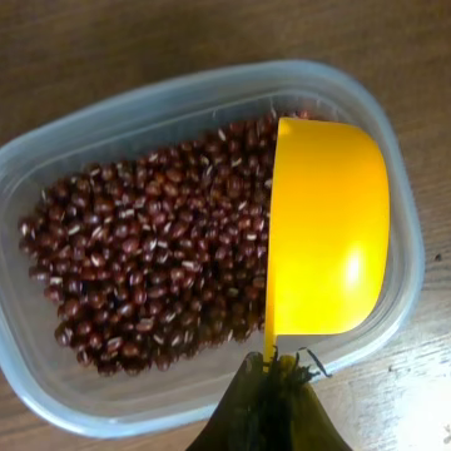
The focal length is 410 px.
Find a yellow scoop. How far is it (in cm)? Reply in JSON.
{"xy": [330, 207], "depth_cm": 9.5}
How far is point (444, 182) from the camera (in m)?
0.227
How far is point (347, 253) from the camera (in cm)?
9.4
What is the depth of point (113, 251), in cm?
17.4
